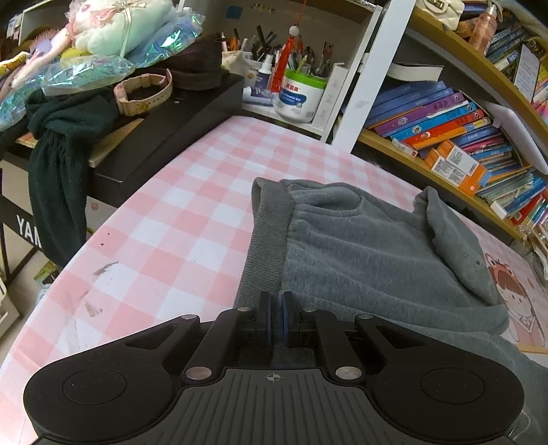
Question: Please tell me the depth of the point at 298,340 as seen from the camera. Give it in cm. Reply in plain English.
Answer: Measured from the camera, the point at 298,340 is 9.1cm away.

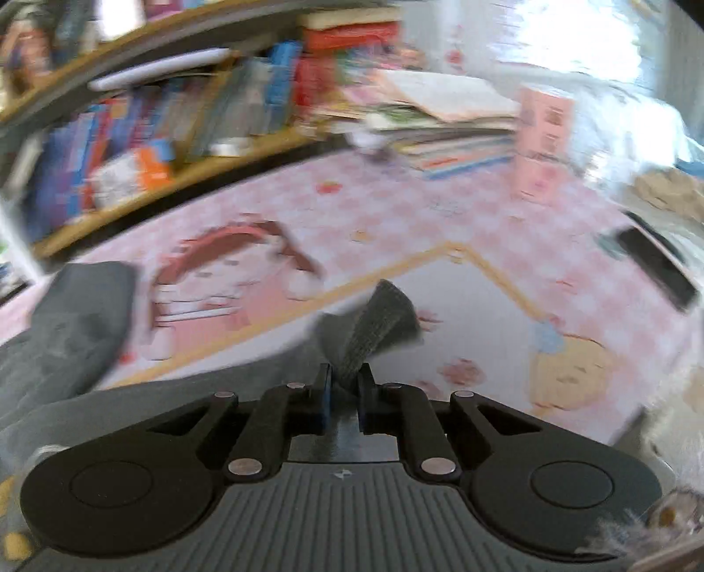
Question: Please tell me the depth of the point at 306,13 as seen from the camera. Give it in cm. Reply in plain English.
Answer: Measured from the camera, the point at 306,13 is 46.3cm away.

